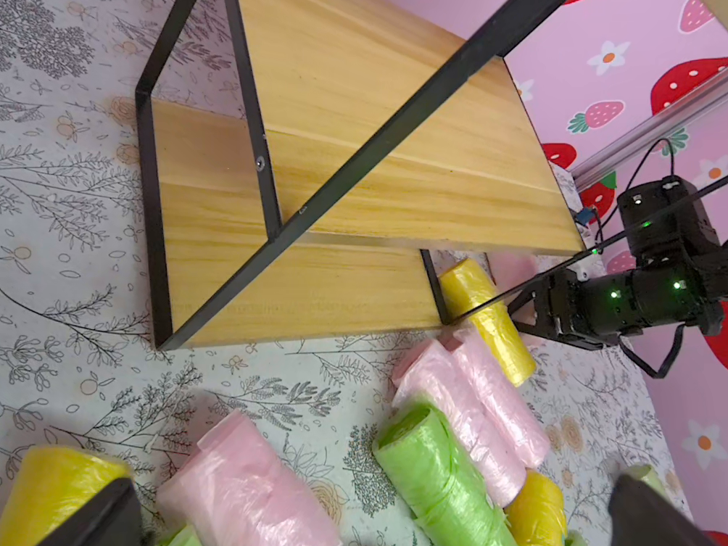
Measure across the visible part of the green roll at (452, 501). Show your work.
Actual size ≈ 5.8 cm
Opposite edges: (418, 524), (483, 482)
Size in pixels = √((483 − 418)² + (524 − 482)²) = 77 px
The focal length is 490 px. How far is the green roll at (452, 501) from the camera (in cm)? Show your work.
Distance = focal length × actual size ÷ size in pixels = 490 × 5.8 ÷ 77 = 36.9 cm
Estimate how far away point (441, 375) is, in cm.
42.3
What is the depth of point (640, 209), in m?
0.461
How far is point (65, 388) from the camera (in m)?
0.284
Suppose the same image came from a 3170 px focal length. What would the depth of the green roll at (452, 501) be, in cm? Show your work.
Distance = focal length × actual size ÷ size in pixels = 3170 × 5.8 ÷ 77 = 238.8 cm
